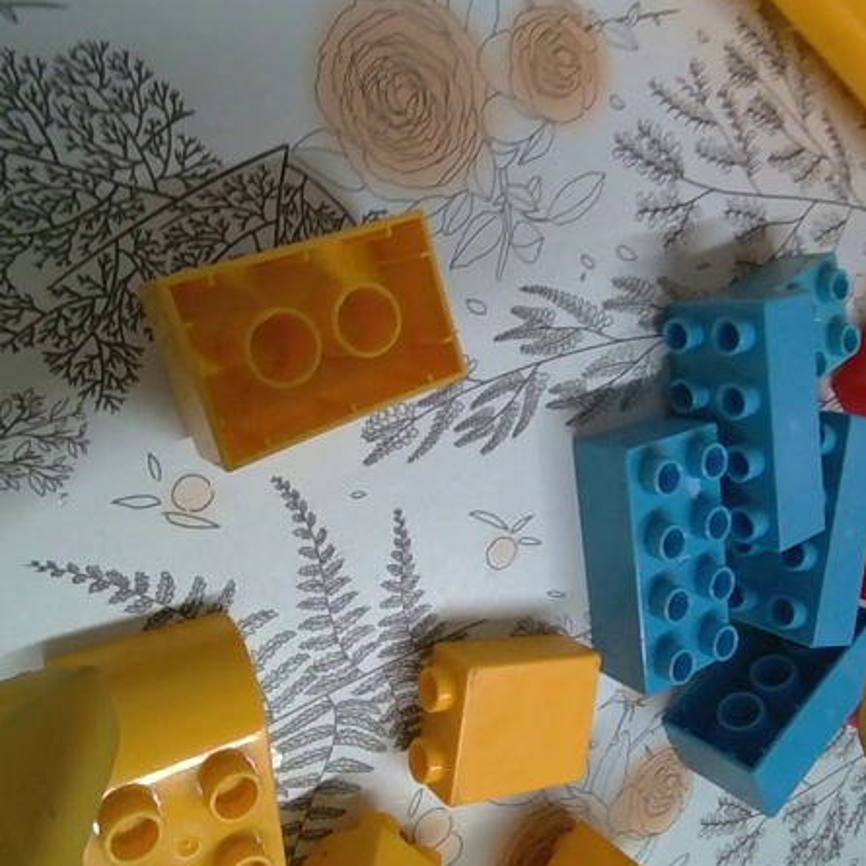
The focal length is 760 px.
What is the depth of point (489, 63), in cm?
16.7
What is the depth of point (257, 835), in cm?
13.4
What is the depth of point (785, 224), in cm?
22.7
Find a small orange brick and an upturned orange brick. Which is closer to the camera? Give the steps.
Small orange brick: at (506, 715), depth ≈ 16.7 cm
Upturned orange brick: at (304, 335), depth ≈ 12.8 cm
Compare the depths: 12.8 < 16.7
Closer: upturned orange brick
